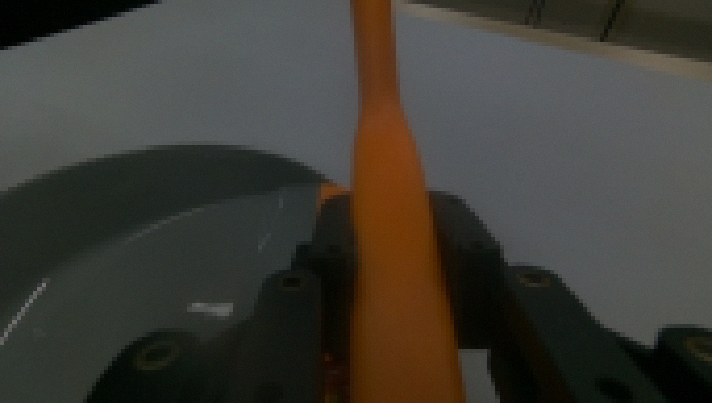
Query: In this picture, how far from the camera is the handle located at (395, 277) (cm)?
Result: Roughly 8.1 cm.
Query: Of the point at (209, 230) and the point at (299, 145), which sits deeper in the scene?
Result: The point at (299, 145).
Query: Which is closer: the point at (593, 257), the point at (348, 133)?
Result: The point at (593, 257).
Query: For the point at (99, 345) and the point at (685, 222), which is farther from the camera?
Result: The point at (685, 222).
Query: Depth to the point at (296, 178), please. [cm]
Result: Roughly 20.3 cm.
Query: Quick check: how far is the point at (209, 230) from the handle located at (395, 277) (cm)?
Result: Roughly 12.8 cm.
